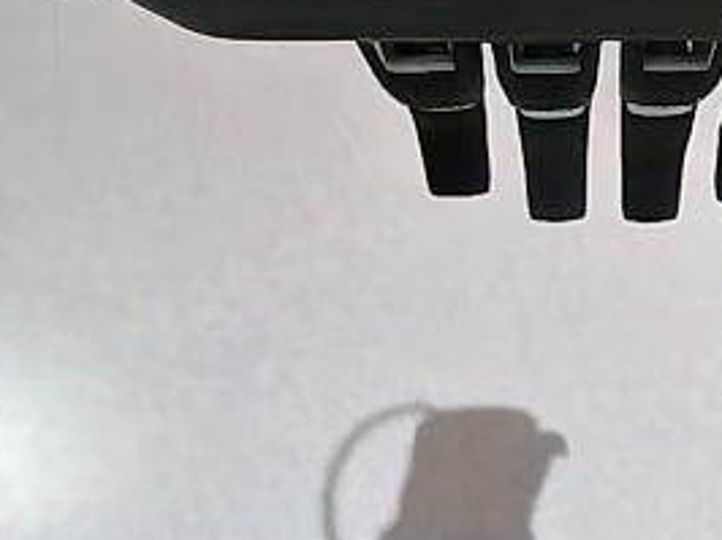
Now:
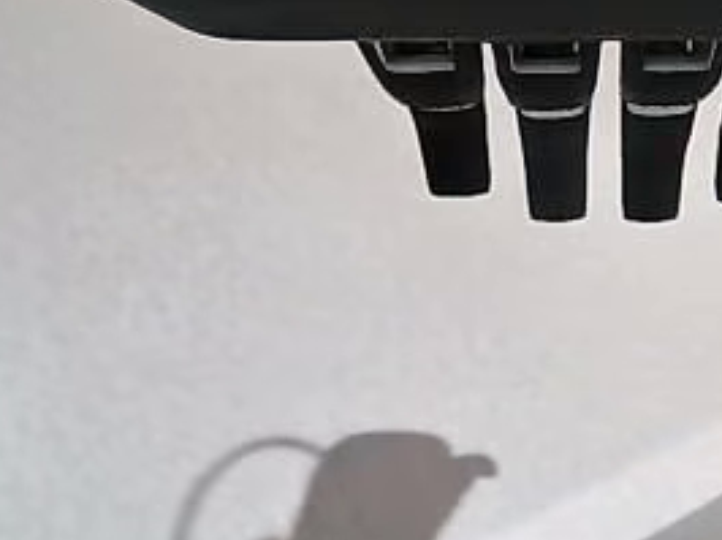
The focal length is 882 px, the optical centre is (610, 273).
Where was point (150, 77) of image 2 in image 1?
[256, 153]
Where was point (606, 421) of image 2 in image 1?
out of view
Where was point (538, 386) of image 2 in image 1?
[669, 443]
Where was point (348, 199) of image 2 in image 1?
[460, 261]
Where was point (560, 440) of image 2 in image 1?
[697, 500]
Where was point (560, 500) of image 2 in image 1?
out of view
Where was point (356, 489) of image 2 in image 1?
out of view
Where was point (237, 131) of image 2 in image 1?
[345, 201]
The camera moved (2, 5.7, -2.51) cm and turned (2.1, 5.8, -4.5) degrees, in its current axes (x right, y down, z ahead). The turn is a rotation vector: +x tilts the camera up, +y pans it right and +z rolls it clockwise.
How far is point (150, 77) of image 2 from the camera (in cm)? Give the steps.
Match in image 1: (256, 153)
Lens distortion: small
Corrected for the turn = (256, 153) rotated by (-2.1, -5.8, 4.5) degrees = (160, 149)
Shift in y = 149 - 77 = 72 px
Pixels from centre = 149 - 273 = -124 px
Depth = (focal length * move down - pixels from centre * move ahead) / shift = (882 * 5.7 - (-124) * (-2.51)) / 72 = (5027.4 - 311.24) / 72 = 4716.16 / 72 = 65.5 cm
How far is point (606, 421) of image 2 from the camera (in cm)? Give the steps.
Match in image 1: out of view, so can't triangulate
Estimated depth ~ 61.0 cm
